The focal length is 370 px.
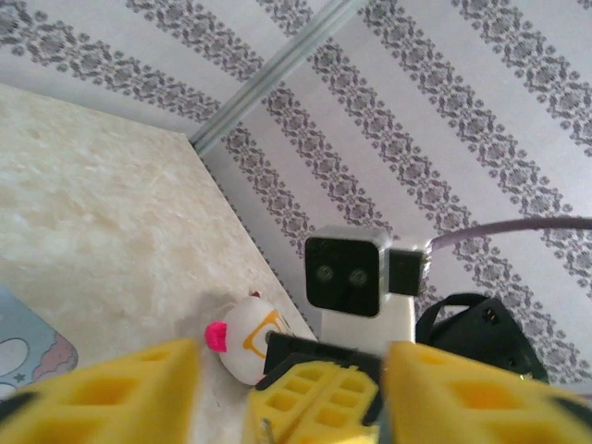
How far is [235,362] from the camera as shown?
43.8 cm

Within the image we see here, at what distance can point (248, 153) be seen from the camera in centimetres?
84.5

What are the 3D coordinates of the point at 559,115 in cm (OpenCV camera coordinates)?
(46.6, -19.0, 62.2)

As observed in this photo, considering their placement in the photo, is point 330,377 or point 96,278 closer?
point 330,377

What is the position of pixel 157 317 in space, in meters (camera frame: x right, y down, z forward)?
(-0.158, 0.111, 0.435)

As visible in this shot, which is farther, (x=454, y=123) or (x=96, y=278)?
(x=454, y=123)

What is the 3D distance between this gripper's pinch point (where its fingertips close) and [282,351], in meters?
0.110

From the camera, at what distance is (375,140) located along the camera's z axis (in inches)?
28.99

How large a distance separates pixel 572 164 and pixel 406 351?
2.353 feet

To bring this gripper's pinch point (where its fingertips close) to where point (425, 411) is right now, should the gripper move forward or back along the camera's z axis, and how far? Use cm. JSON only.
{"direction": "back", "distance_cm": 2.8}

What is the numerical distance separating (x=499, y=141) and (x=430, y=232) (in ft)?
0.667

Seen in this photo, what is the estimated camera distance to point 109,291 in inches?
15.84

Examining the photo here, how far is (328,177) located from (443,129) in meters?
0.241

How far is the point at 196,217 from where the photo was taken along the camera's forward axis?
64.2 cm

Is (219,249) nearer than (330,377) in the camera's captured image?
No

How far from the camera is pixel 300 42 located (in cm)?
76.5

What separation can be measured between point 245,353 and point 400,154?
19.35 inches

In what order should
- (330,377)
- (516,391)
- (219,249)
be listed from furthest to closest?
(219,249), (330,377), (516,391)

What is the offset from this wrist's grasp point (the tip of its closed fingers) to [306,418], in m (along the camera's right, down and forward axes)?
(0.005, 0.035, 0.036)

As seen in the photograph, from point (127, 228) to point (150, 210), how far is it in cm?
6.8

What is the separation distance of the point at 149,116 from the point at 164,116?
0.117 ft

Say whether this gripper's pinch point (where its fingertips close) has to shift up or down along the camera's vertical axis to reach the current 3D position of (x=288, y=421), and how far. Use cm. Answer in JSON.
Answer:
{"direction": "down", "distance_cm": 3.4}

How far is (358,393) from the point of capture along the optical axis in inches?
5.68

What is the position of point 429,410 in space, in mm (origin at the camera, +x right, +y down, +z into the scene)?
(25, 33, 64)

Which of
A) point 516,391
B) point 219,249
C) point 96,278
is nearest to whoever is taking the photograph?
point 516,391

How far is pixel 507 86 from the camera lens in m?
0.647

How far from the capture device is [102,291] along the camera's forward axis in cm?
39.4
